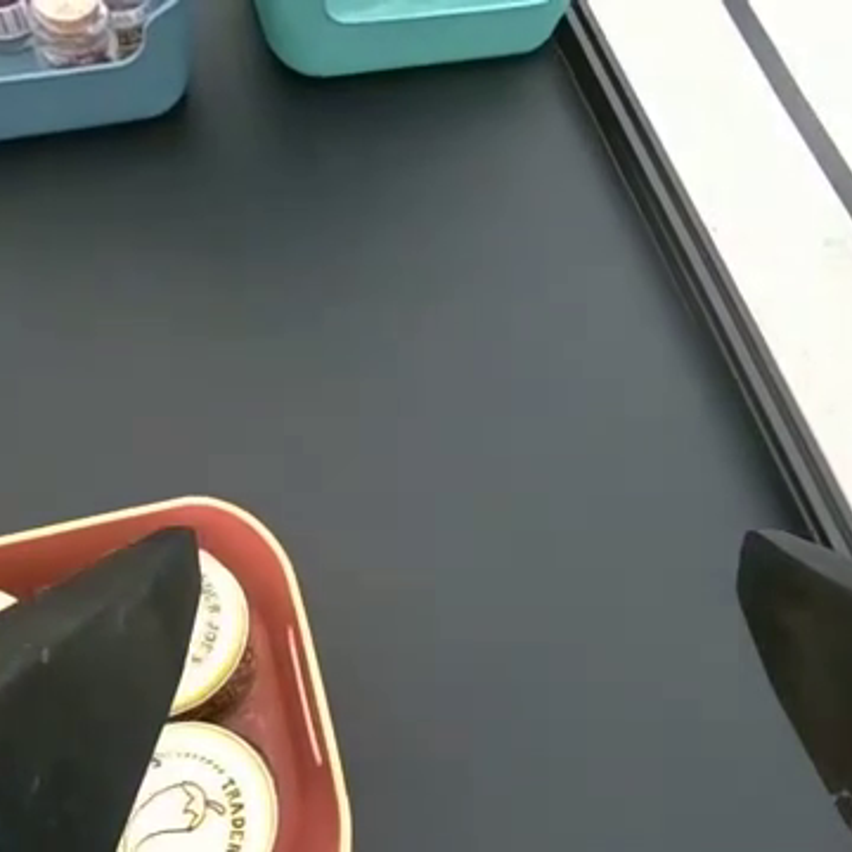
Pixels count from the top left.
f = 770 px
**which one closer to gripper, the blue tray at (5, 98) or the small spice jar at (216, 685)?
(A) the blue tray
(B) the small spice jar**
B

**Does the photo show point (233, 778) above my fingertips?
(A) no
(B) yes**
A

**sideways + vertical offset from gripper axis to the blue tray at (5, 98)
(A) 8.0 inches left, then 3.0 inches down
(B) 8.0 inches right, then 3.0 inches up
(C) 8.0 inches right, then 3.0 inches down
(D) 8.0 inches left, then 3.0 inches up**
D

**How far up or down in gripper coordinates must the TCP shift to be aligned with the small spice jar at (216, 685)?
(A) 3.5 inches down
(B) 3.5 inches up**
A

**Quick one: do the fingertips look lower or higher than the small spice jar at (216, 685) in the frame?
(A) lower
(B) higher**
B

